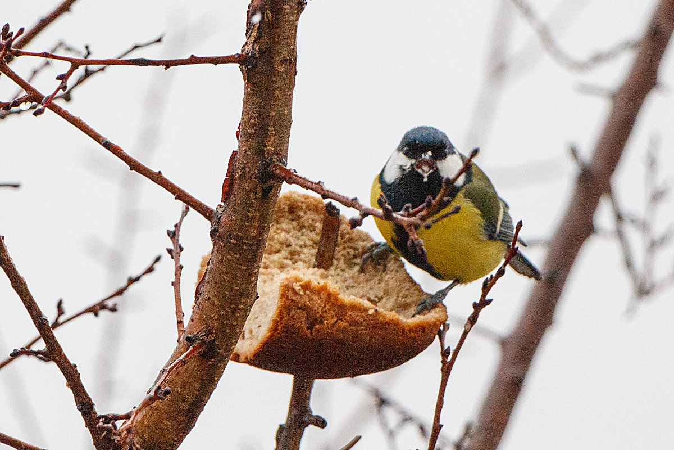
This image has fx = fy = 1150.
Q1. Longest side of the bare tree twig located at (177,269) — how long?
A1. around 2.0 inches

